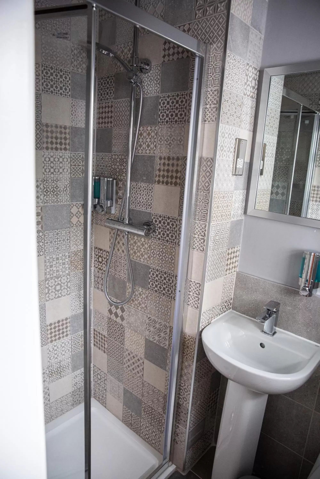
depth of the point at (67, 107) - 1.39 m
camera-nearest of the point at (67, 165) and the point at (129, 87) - The point at (67, 165)
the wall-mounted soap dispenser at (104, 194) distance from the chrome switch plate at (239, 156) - 0.58 m
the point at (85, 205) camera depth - 1.36 m
